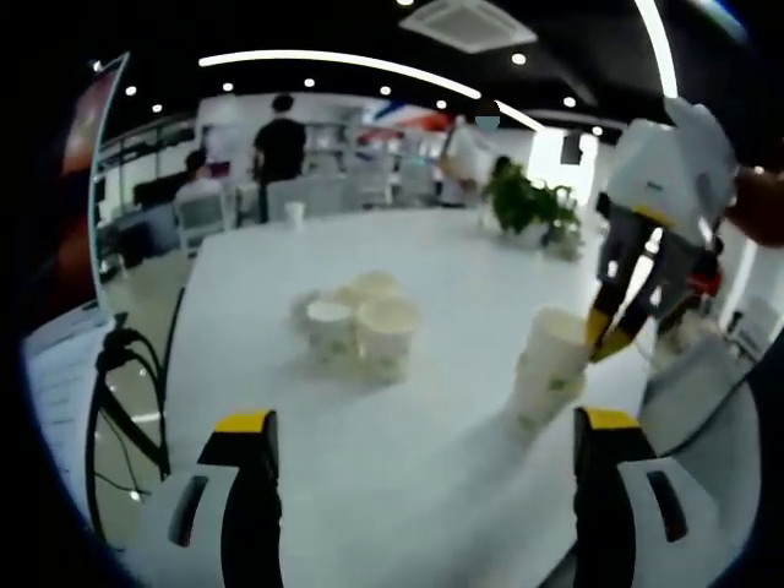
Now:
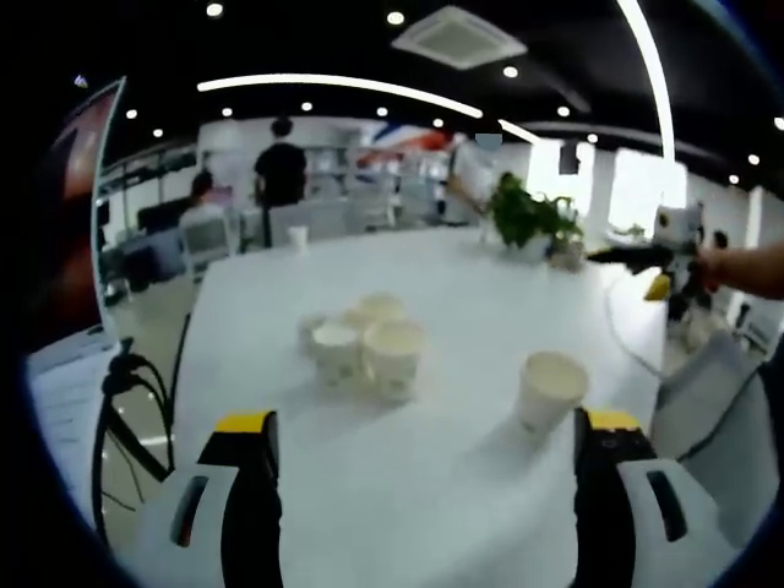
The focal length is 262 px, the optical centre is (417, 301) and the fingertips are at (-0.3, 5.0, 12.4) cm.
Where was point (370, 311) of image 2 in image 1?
[365, 289]
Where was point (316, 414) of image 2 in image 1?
[308, 391]
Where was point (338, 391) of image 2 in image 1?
[330, 368]
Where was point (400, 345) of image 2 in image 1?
[394, 323]
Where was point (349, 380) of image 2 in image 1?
[341, 357]
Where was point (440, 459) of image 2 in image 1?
[432, 443]
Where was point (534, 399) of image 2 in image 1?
[531, 393]
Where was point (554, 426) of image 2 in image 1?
[549, 421]
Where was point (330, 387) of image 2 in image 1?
[321, 364]
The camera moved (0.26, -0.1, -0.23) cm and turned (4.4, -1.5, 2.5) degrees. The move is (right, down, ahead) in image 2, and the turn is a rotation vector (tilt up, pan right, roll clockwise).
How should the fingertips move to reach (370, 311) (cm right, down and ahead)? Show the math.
Same point in image 1: (365, 289)
Lens distortion: small
With the camera's turn undone = (365, 289) rotated by (-4.4, 1.5, -2.5) degrees = (372, 311)
Disparity in x = 372 - 370 = 2 px, too small to triangulate
Depth ~ 33.8 cm
Right of the camera = (x - centre x) * depth / focal length = (370 - 417) * 33.8 / 262 = -6.1 cm
Down from the camera = (y - centre y) * depth / focal length = (311 - 301) * 33.8 / 262 = 1.3 cm
Offset = (right, down, depth) - fingertips = (-6.1, 1.3, 33.8) - (-0.3, 5.0, 12.4) = (-5.8, -3.7, 21.4) cm
Is that point where the fingertips would close? no
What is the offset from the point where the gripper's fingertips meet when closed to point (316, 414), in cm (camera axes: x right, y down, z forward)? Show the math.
Same point in image 1: (308, 391)
Lens distortion: too large to triangulate
Depth ~ 27.0 cm
Right of the camera ~ -11.9 cm
Down from the camera ~ 13.2 cm
Offset = (right, down, depth) - fingertips = (-11.9, 13.2, 27.0) - (-0.3, 5.0, 12.4) = (-11.6, 8.2, 14.6) cm
Is that point where the fingertips would close? no
